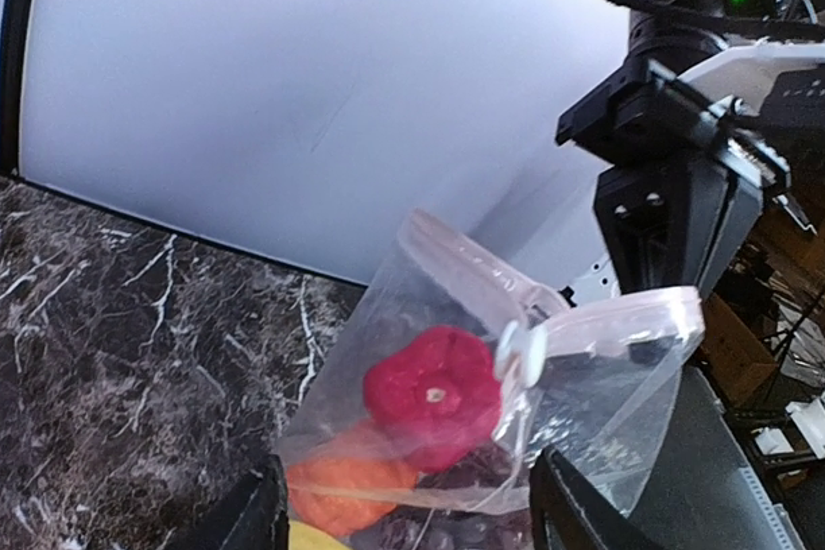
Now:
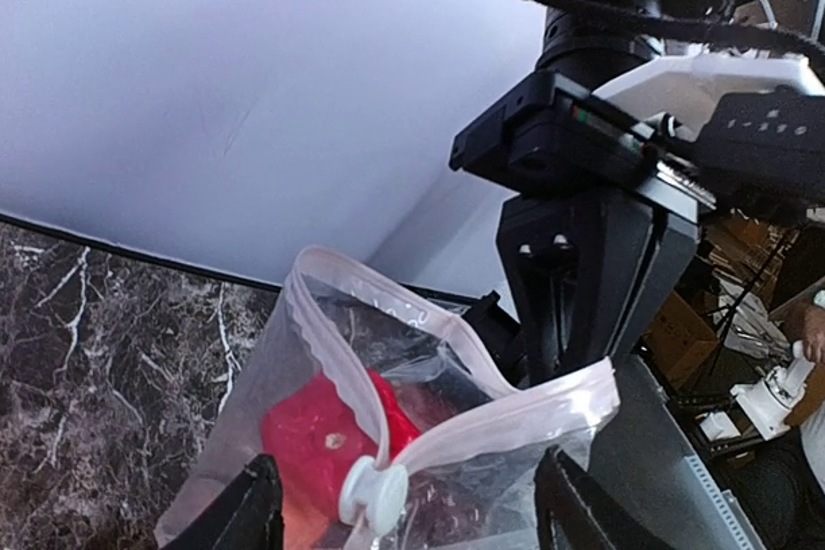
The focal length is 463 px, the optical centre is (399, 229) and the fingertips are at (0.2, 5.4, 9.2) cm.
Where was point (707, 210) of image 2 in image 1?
[768, 184]
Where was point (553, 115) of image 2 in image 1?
[650, 90]
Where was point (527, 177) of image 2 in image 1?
[629, 141]
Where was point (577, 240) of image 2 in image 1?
[668, 194]
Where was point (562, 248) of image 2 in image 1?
[654, 205]
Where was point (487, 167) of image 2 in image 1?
[592, 138]
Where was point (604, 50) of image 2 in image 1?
[681, 47]
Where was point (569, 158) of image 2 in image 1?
[664, 123]
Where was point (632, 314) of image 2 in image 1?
[713, 257]
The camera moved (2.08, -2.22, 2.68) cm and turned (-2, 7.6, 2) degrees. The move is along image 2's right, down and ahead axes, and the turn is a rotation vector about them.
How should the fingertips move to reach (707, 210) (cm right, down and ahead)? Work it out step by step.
Match in image 1: (768, 184)
Lens distortion: too large to triangulate
Estimated depth ≈ 14.4 cm
Right of the camera ≈ 11.3 cm
Down from the camera ≈ -0.7 cm
From the fingertips = (right, down, depth) - fingertips = (11.3, -0.7, 14.4) - (0.2, 5.4, 9.2) = (11.1, -6.1, 5.2) cm
Would the fingertips close on that exact spot? no
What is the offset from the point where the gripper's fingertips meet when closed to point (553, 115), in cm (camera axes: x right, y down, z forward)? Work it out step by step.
Match in image 1: (650, 90)
Lens distortion: too large to triangulate
Estimated depth ≈ 12.3 cm
Right of the camera ≈ 4.3 cm
Down from the camera ≈ -3.2 cm
From the fingertips = (right, down, depth) - fingertips = (4.3, -3.2, 12.3) - (0.2, 5.4, 9.2) = (4.1, -8.6, 3.1) cm
Would the fingertips close on that exact spot? no
